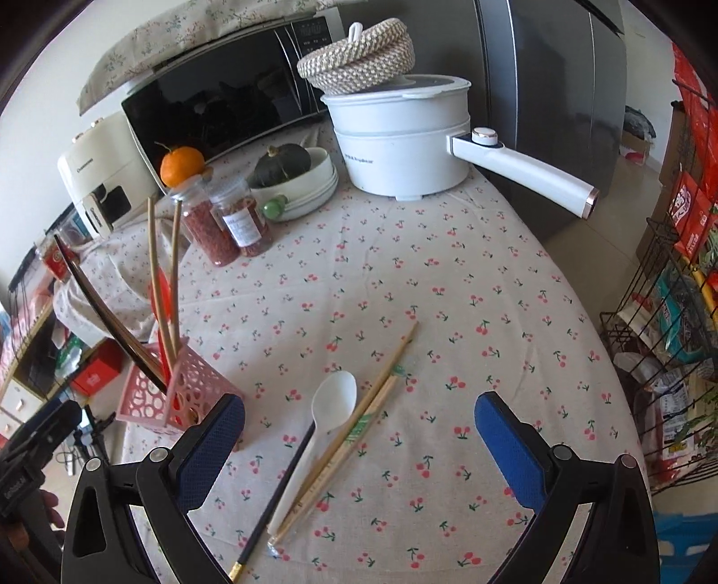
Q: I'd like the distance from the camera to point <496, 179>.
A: 441 mm
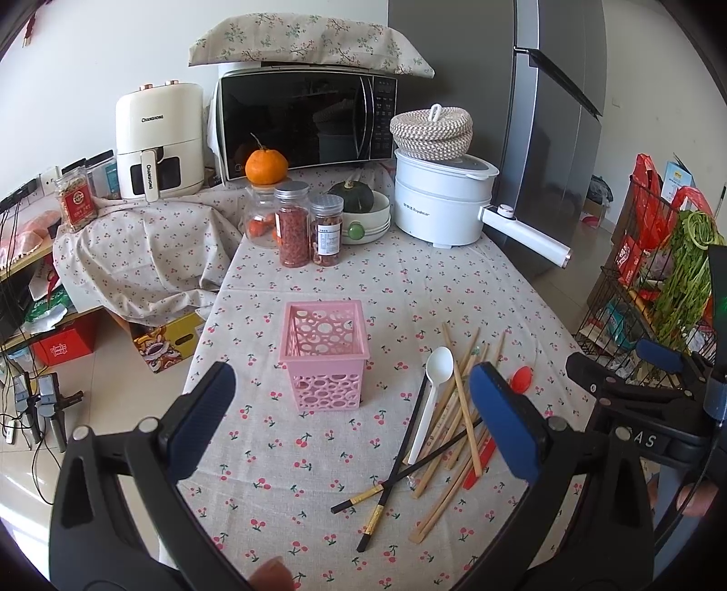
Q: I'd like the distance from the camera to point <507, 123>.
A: 529 mm
